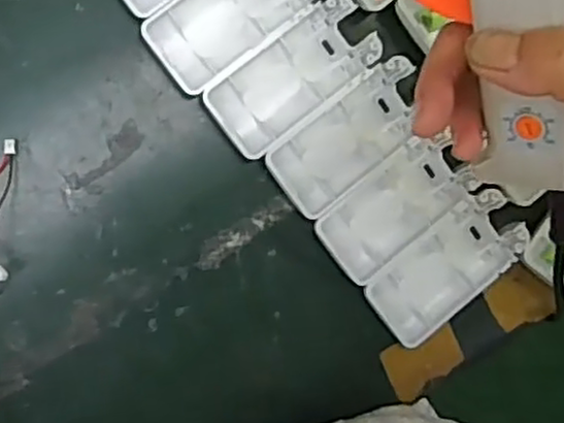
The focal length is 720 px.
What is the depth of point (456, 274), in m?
0.40
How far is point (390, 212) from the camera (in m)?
0.40
